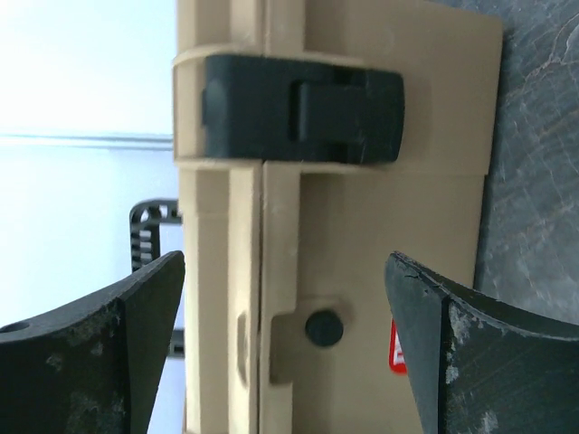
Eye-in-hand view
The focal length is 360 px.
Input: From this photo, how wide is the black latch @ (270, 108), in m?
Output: roughly 0.049 m
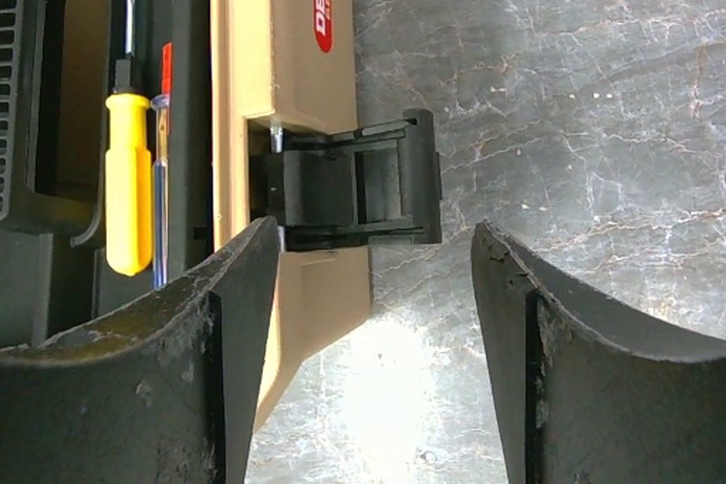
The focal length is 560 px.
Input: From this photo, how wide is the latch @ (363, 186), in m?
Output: roughly 0.048 m
